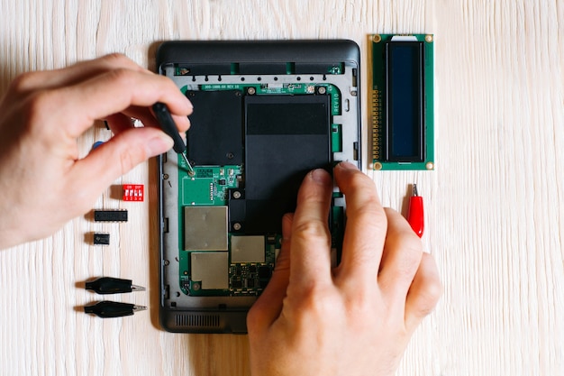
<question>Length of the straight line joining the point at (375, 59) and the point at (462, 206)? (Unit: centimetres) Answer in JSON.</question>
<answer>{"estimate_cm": 10.1}</answer>
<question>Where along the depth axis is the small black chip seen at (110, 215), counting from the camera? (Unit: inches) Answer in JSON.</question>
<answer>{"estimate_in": 17.1}</answer>
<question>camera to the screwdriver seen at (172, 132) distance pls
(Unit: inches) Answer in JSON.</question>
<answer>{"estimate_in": 14.7}</answer>
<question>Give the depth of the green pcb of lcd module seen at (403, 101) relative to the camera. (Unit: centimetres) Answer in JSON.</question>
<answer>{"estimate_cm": 42.4}</answer>
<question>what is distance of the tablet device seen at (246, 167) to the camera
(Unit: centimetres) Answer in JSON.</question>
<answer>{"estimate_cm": 42.5}</answer>
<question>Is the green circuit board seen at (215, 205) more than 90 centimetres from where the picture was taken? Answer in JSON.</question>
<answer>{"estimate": false}</answer>
